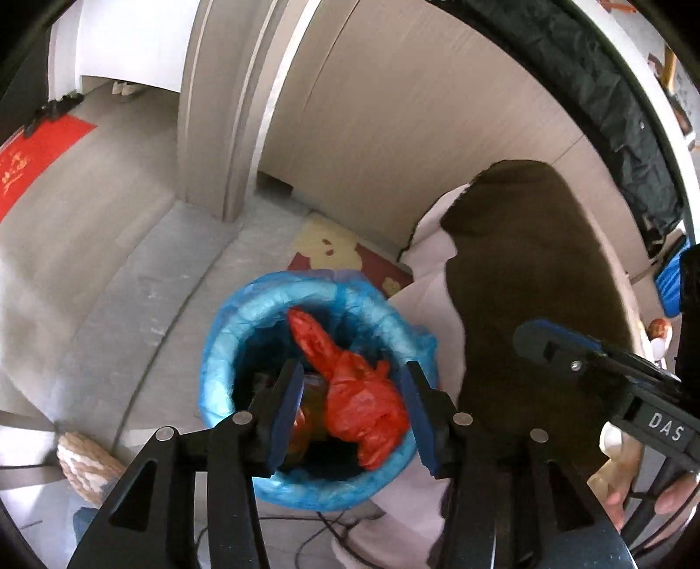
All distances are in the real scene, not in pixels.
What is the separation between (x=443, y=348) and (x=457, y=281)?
98mm

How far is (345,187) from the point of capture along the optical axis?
569 mm

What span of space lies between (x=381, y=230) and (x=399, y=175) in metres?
0.166

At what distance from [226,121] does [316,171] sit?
243 mm

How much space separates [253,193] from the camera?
658 mm

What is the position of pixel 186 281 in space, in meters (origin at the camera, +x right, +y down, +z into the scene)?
(-0.347, -0.032, 0.493)

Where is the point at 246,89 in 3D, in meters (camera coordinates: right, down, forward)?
(-0.164, -0.325, 0.307)

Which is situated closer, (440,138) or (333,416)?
(333,416)

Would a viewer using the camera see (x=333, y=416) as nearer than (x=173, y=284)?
Yes

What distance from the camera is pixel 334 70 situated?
1.157ft

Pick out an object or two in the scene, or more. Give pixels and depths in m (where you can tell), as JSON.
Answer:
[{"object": "reddish snack wrapper", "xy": [306, 416]}, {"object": "flowered mat", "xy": [333, 254], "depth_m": 0.681}, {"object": "crumpled red plastic bag", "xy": [359, 394], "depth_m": 0.245}, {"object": "blue bag", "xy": [228, 350], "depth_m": 0.219}]

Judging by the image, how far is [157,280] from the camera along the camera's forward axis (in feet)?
1.520

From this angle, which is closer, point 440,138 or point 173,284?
point 440,138

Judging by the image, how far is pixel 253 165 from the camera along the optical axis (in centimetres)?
51.6

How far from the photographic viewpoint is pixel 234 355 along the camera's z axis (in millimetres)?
223

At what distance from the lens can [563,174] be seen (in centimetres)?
35.2

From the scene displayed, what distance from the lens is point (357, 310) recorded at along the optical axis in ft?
0.958

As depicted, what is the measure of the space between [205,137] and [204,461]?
0.529 m
